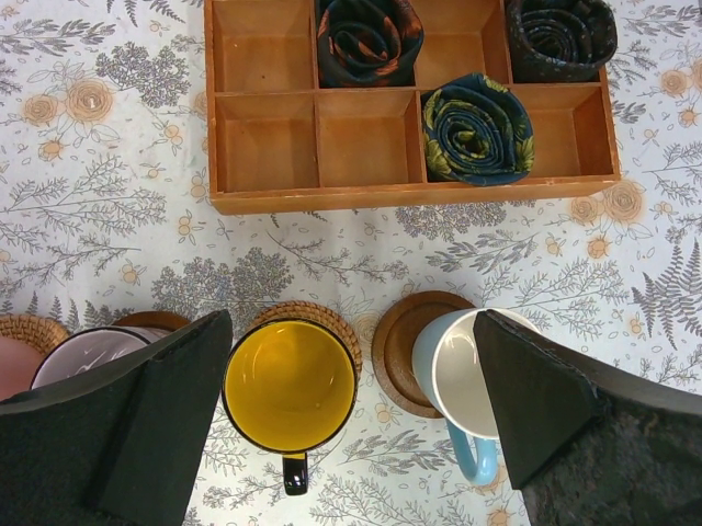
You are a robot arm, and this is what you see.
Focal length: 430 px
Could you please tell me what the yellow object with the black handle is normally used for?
It is a mug, normally used for drinking beverages such as tea or coffee.
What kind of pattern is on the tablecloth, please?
Flowers and leafy sprigs
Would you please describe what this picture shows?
A top-down view of a table with a wooden compartment box holding rolled fabric items, several mugs and round coasters below it, and dark gripper fingers at the lower edges.
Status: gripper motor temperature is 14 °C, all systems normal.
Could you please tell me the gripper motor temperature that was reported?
14 °C
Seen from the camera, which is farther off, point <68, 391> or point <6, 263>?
The more distant is point <6, 263>.
